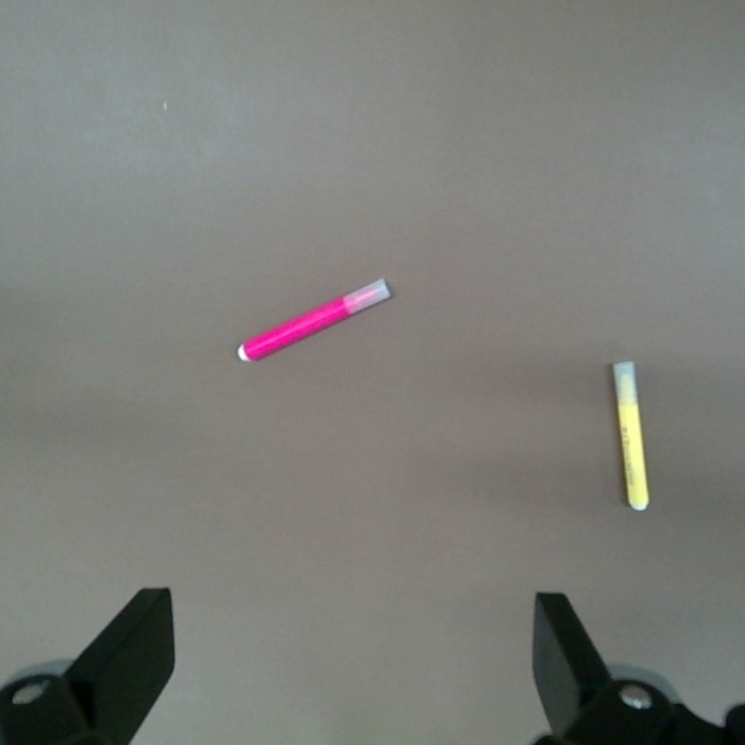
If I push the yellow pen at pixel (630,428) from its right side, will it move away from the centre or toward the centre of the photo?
toward the centre
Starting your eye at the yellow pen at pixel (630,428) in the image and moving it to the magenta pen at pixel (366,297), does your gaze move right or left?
left
